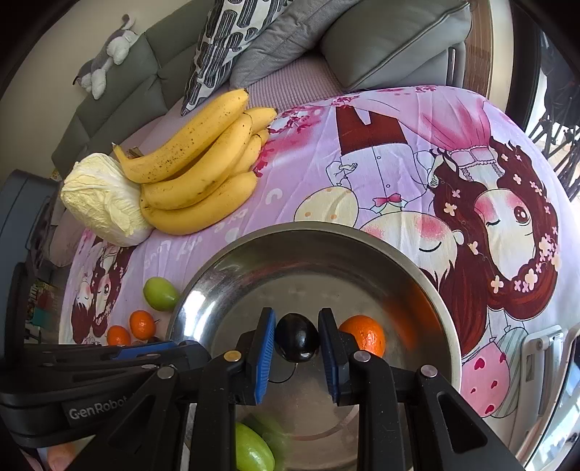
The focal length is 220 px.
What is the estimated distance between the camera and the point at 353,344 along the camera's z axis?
90 millimetres

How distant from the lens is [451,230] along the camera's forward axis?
0.495ft

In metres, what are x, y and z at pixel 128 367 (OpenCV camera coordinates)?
(-0.074, 0.050, 0.069)

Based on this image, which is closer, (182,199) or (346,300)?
(346,300)

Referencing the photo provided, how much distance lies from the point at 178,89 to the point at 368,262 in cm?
110.3

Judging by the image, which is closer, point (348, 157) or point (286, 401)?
point (286, 401)

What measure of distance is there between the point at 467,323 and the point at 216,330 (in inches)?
8.53

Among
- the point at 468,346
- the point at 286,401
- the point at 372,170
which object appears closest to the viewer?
the point at 468,346

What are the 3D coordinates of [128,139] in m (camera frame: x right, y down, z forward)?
(-0.873, -0.615, 0.812)

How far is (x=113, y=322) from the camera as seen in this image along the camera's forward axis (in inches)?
10.30

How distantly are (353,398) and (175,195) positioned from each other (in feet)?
0.820

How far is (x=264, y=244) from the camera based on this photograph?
0.182 m

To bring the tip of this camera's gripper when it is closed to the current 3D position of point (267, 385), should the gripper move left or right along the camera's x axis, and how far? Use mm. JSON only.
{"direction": "left", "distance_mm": 23}

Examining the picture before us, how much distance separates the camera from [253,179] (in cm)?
24.6

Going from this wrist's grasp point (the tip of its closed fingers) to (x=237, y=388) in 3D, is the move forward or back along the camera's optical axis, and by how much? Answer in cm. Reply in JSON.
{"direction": "back", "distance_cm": 6.1}

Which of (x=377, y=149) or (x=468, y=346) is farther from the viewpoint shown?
(x=377, y=149)

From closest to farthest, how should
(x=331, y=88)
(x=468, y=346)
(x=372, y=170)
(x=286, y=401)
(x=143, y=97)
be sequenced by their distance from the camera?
1. (x=468, y=346)
2. (x=286, y=401)
3. (x=372, y=170)
4. (x=331, y=88)
5. (x=143, y=97)

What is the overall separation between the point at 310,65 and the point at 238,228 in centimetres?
41.9

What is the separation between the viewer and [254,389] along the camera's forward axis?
0.068m

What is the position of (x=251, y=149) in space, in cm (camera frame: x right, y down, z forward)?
(-5.3, -13.3, 25.2)

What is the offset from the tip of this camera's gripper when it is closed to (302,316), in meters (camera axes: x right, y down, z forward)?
(0.004, -0.003, -0.009)

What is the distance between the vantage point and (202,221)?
24.9 centimetres

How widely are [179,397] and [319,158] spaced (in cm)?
25.1

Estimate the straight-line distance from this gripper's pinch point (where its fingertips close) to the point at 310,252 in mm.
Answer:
64

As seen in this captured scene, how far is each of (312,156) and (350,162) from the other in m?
0.048

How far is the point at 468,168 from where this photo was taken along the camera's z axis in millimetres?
164

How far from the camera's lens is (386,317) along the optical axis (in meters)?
0.150
